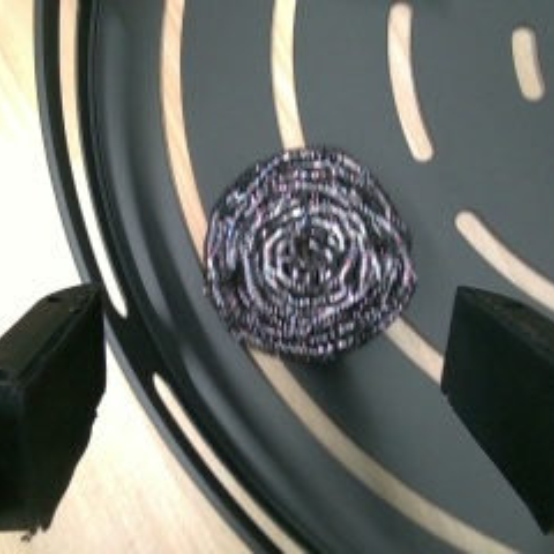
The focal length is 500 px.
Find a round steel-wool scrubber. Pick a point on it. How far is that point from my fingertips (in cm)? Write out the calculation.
Where the fingertips would meet: pixel (265, 305), depth ≈ 11.2 cm
Round steel-wool scrubber: pixel (310, 252), depth ≈ 13.0 cm
Forward = object depth - fingertip depth = 13.0 - 11.2 = 1.8 cm
Right of the fingertips ≈ 1.3 cm
Down from the fingertips ≈ -1.3 cm
Straight-line distance = √(forward² + right² + down²) = √(1.8² + 1.3² + (-1.3)²) = 2.6 cm
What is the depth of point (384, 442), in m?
0.164
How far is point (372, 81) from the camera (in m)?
0.172
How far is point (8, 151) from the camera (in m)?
0.188
